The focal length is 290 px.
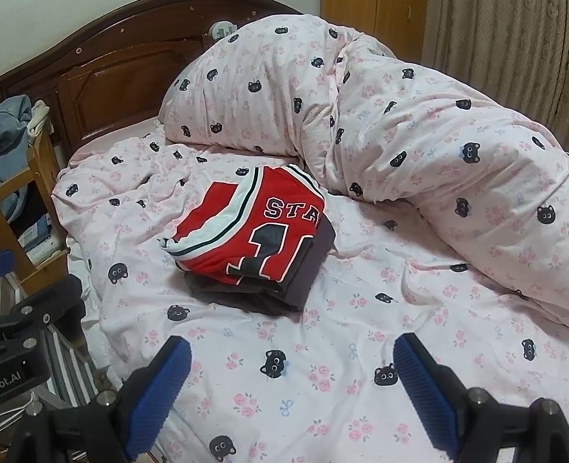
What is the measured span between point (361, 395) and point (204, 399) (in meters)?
0.168

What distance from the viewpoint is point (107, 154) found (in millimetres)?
593

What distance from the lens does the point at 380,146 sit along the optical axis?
44.4 centimetres

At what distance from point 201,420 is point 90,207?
46.0 cm

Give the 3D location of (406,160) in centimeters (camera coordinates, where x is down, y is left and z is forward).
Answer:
(-11.3, -18.6, 40.0)

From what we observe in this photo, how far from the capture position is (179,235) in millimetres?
345

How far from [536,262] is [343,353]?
304 mm

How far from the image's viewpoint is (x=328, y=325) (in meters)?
0.324

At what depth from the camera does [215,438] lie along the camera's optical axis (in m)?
0.229

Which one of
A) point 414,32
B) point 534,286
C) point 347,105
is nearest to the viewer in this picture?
point 534,286

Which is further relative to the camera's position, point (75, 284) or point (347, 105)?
point (347, 105)

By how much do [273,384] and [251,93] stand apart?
56.8cm

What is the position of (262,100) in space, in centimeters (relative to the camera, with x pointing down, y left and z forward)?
(-29.1, 5.0, 58.6)

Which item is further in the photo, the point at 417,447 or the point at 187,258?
the point at 187,258

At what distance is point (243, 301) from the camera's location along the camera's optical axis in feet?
1.146

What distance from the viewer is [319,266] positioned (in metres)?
0.369

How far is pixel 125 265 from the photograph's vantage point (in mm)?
368
